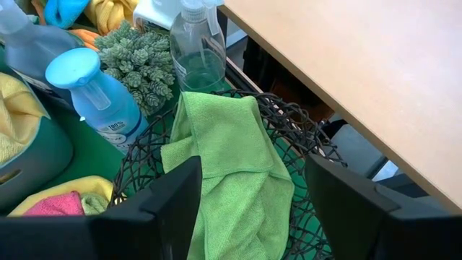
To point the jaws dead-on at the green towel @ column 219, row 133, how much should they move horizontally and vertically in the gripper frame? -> Left by 0.027 m and down by 0.065 m
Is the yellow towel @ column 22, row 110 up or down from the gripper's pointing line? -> Down
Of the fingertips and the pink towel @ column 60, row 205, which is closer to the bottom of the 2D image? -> The pink towel @ column 60, row 205
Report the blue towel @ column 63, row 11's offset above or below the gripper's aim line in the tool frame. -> Up by 0.103 m
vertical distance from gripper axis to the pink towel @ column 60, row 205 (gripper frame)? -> Down by 0.155 m
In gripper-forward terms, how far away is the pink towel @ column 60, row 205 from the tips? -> About 0.167 m
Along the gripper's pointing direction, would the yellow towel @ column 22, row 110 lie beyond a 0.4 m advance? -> Nope
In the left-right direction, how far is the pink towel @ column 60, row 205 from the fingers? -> Left by 0.246 m
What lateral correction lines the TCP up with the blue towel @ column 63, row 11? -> Left by 0.286 m
